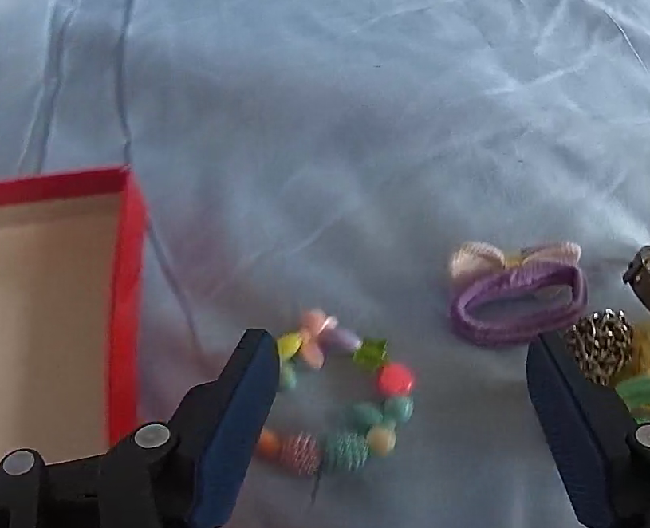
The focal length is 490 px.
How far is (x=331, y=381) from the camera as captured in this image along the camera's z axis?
0.165 meters

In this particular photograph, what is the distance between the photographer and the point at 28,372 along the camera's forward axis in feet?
0.543

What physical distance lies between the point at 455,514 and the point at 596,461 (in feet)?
0.272

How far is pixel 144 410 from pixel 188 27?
19.8 centimetres

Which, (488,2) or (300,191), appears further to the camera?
(488,2)

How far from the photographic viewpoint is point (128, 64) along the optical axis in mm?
239

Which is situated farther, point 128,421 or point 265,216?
point 265,216

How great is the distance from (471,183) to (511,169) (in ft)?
0.062

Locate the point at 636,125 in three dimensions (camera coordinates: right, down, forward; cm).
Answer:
(14.7, -6.4, 19.3)

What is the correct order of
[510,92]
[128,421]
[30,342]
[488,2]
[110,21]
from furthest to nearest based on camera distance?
[110,21] > [488,2] > [510,92] > [30,342] > [128,421]

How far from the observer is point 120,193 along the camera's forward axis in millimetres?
183

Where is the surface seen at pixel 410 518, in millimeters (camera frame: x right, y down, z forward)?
(24, 81, 138)

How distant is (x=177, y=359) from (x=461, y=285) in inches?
4.18

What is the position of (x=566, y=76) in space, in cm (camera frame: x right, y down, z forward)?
(11.8, -9.3, 21.0)

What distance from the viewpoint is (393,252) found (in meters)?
0.187

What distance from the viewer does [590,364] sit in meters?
0.155

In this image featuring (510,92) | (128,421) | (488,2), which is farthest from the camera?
(488,2)

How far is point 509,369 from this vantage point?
0.529 ft

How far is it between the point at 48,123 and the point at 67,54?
53 mm

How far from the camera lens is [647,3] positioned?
242 millimetres

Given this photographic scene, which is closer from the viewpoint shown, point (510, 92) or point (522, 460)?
point (522, 460)

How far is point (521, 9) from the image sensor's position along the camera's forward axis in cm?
23.4

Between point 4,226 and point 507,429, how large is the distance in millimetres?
222
